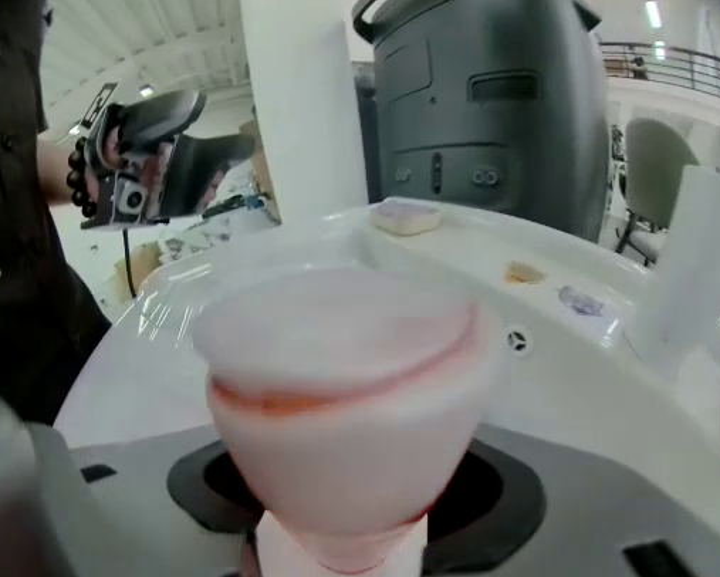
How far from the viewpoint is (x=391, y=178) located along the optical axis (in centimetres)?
55.7

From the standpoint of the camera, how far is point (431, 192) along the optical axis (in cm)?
46.0

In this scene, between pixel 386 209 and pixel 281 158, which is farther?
pixel 281 158

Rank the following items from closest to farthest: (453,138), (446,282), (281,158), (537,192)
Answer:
(446,282)
(537,192)
(453,138)
(281,158)

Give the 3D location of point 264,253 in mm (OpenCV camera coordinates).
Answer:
(-158, -60, 340)

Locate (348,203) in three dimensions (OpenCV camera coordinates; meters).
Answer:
(-0.032, -0.242, 0.601)

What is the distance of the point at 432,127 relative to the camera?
0.39m

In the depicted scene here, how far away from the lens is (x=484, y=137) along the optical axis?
0.31 meters

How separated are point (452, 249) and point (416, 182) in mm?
332

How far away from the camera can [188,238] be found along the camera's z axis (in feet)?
2.17

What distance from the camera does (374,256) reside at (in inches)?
13.12

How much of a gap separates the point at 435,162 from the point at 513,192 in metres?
0.18

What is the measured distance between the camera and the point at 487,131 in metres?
0.30

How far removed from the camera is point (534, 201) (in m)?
0.30

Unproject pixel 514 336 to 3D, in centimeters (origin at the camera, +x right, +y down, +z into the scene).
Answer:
(12.5, 3.6, 15.0)

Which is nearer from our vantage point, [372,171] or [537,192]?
[537,192]

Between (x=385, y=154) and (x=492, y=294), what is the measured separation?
0.53 m

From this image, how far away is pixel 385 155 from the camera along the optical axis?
1.782ft

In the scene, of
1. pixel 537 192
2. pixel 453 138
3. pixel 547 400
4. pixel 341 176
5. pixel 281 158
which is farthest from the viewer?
pixel 341 176

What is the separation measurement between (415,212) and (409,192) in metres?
0.28

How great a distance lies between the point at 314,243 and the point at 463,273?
242 millimetres

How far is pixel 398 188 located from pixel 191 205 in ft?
1.60

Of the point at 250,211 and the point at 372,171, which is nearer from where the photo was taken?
the point at 372,171
